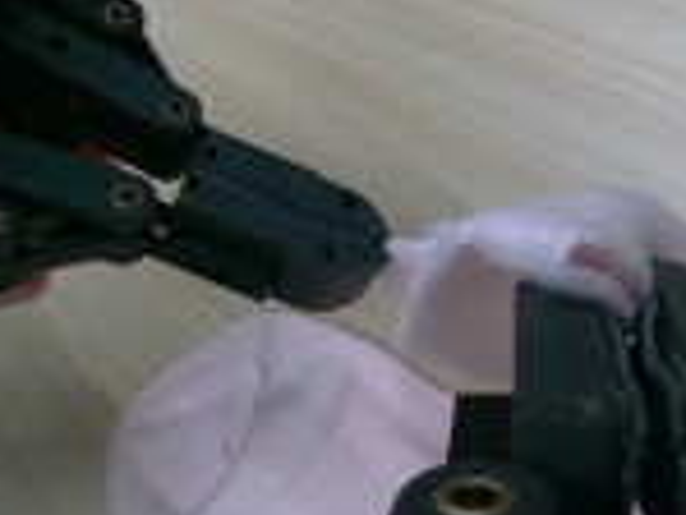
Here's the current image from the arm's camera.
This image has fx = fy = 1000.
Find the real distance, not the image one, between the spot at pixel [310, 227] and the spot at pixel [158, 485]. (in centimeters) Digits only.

10.9

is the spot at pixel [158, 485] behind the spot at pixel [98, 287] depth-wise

no

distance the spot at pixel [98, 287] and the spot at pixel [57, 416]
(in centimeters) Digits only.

4.4

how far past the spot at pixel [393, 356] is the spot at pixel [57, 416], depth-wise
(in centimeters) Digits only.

5.7

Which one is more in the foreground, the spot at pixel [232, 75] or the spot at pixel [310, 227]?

spot at pixel [310, 227]

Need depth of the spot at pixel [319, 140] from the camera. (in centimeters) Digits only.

32.0

